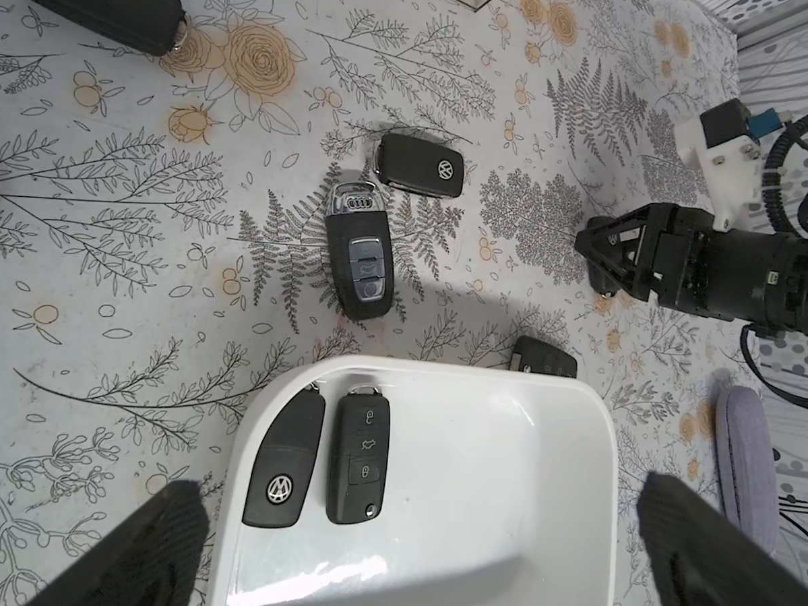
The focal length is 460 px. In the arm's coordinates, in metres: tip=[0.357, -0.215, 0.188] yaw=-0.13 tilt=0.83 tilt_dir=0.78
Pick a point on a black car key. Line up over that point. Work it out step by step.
Black car key: at (359, 453)
Spot straight below the gripper: (261, 406)
Offset right in the picture ~ 0.067 m
Offset up in the picture ~ -0.038 m
Picture right, in the arm's axes = (cos(yaw), sin(yaw)) = (cos(-0.13), sin(-0.13)) = (0.992, -0.130)
Picture up, in the arm's axes = (-sin(yaw), cos(yaw)) = (0.130, 0.992)
Move = offset right * picture right + offset up * picture up = 0.067 * (0.992, -0.130) + (-0.038) * (0.130, 0.992) = (0.062, -0.046) m
Goal = tip + move = (0.357, -0.215) + (0.062, -0.046) = (0.419, -0.261) m
Length of the move = sqrt(0.062**2 + (-0.046)**2) = 0.077 m
Lined up already (within 0.02 m)? 0.077 >= 0.02, so no
